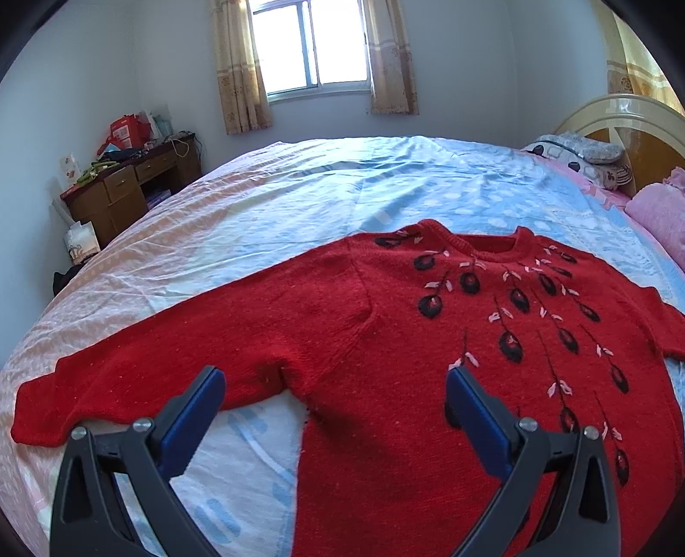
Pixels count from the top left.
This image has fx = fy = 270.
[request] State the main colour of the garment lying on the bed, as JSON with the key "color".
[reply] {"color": "red"}
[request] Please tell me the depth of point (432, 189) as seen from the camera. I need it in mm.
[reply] 465 mm
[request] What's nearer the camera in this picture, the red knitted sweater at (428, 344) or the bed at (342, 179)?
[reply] the red knitted sweater
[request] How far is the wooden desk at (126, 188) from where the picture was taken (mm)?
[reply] 1181 mm
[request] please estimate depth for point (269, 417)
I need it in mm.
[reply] 149 mm
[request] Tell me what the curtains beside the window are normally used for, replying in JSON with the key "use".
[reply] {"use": "blocking light and giving privacy"}
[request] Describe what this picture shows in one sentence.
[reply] A long-sleeved top with a dark leaf-like pattern lies spread out on a bed in a bedroom, with two gripper fingers in the foreground and a desk near the far wall.
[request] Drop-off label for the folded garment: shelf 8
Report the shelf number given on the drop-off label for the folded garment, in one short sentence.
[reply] The label gives shelf 8.
